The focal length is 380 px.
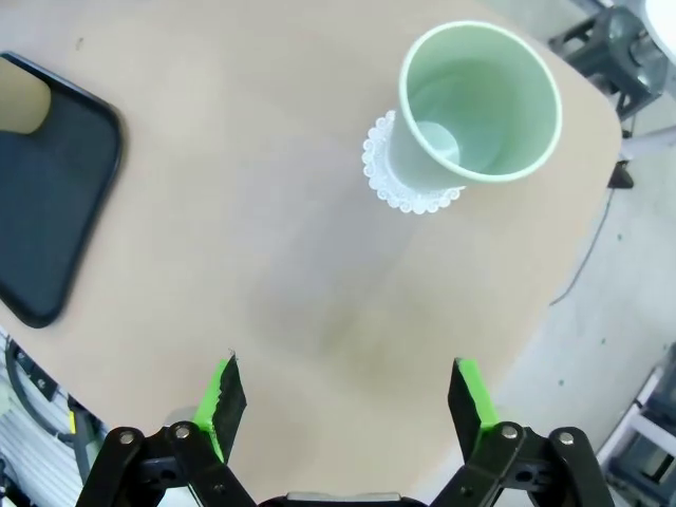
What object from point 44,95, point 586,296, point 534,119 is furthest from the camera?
point 586,296

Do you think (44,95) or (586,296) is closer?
(44,95)

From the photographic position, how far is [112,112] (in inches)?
12.17

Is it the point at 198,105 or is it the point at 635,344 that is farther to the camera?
the point at 635,344

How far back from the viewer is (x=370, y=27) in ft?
1.030

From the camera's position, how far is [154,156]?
32.6cm

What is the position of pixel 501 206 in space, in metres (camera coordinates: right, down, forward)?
(0.144, -0.051, 0.326)

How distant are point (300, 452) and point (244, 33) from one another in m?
0.414

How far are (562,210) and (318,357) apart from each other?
0.270 m

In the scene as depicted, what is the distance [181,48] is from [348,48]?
167 mm

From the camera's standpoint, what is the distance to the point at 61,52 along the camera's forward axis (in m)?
0.316

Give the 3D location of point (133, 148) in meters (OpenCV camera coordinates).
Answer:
(-0.205, -0.112, 0.325)

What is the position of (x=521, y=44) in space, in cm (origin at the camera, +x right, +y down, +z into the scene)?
(9.4, -11.5, 16.4)

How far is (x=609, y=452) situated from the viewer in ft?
3.974

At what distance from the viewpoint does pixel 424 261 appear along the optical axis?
0.331 meters

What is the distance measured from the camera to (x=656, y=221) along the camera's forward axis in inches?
44.33

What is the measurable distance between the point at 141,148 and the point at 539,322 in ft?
1.382

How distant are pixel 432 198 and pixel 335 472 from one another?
28.3cm

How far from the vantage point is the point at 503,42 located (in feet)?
0.558

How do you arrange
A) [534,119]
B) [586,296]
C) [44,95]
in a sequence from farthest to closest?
[586,296] > [44,95] > [534,119]

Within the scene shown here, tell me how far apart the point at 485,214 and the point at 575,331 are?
1.117 m

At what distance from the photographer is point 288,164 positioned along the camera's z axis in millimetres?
325
